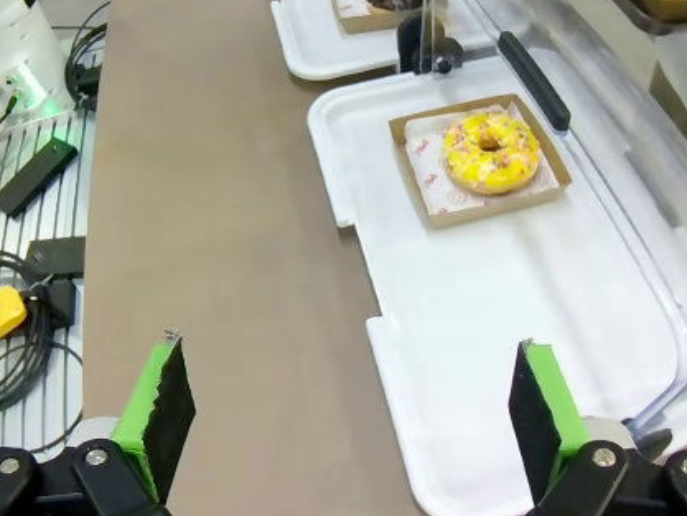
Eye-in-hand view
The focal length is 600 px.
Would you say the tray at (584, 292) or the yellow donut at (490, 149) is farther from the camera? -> yellow donut
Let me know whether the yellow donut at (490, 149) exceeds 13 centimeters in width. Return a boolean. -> False
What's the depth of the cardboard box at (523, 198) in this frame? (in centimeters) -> 53.1
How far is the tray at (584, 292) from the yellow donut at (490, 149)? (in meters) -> 0.169
